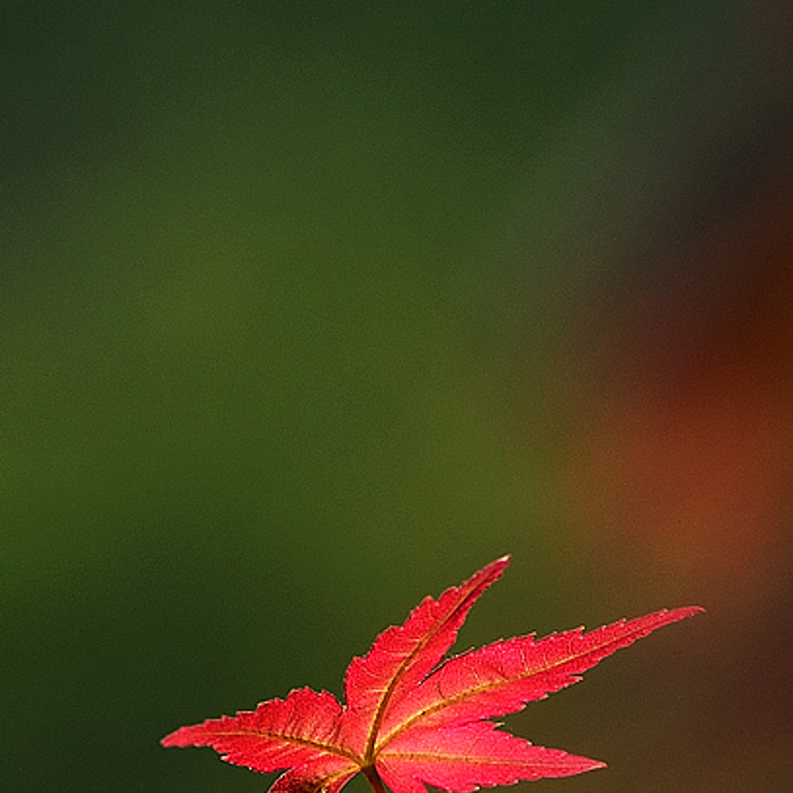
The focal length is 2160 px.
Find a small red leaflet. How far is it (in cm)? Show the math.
Pixel: (412, 717)
Edges: (166, 745), (692, 612)
Span in the image = √((692 - 166)² + (745 - 612)²) = 543 px
Real span ≈ 4.8 cm
Distance from the camera = focal length × real span / span in the image = 2160 × 4.8 / 543 = 19.1 cm
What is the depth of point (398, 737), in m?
0.197
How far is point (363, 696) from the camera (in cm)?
19.0
